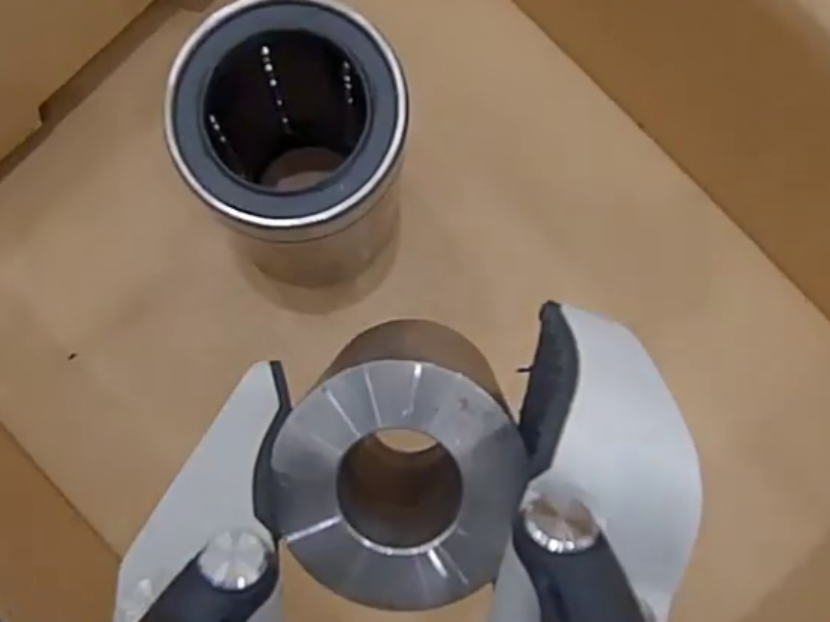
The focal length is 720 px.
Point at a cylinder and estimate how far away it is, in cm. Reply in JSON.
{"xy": [284, 94], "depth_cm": 17.0}
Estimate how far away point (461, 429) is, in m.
0.109
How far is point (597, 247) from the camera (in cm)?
20.8
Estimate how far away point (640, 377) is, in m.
0.103
